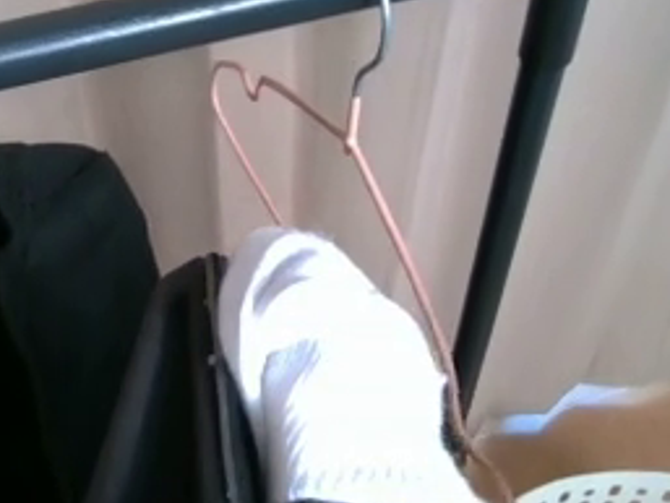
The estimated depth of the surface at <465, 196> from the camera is 1077 millimeters.
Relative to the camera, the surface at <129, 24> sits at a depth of 301 millimeters.
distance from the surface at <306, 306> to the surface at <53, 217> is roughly 397 millimeters
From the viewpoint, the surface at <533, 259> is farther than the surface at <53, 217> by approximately 763 millimeters.
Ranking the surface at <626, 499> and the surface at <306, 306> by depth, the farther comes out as the surface at <626, 499>.
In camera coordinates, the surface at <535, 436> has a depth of 1569 millimeters.
